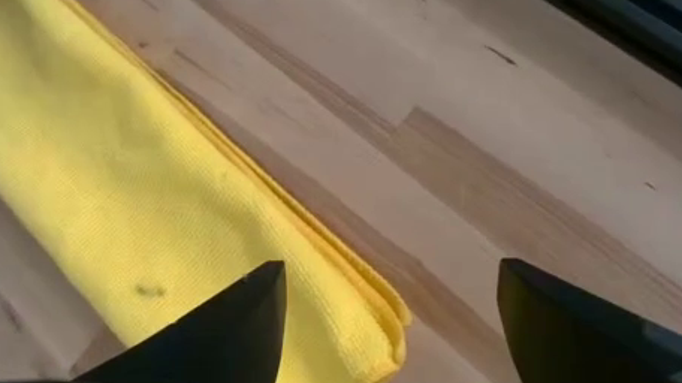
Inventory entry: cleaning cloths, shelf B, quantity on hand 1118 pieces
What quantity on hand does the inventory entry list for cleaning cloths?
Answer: The entry lists 1118 pieces on hand.
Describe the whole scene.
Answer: A folded yellow cloth with a small dark stain lies on a wooden surface with visible grain. Dark gripper fingers are in the foreground, and part of a dark object shows in the top right corner.
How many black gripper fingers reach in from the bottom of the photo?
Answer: Two black gripper fingers reach in from the bottom.
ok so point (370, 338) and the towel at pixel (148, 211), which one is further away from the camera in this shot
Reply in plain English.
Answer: The towel at pixel (148, 211) is farther.
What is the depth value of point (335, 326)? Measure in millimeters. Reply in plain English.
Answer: I'd estimate 203 mm.
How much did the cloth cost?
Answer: I can't tell what the cloth cost from a photo.
